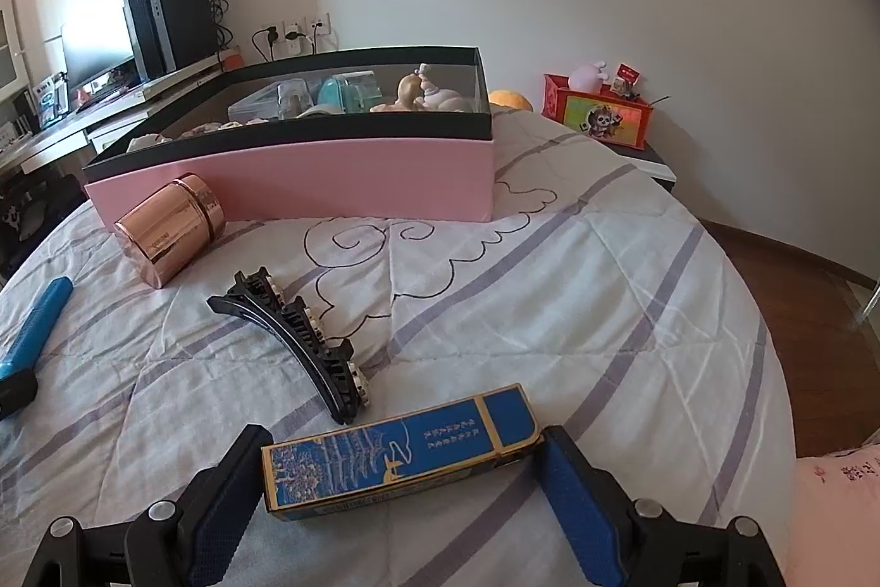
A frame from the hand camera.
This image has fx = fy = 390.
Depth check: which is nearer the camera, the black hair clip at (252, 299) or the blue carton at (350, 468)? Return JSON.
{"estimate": "blue carton"}
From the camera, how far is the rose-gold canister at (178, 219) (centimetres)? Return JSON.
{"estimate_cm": 17.3}
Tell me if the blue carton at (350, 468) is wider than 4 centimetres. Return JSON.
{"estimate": false}
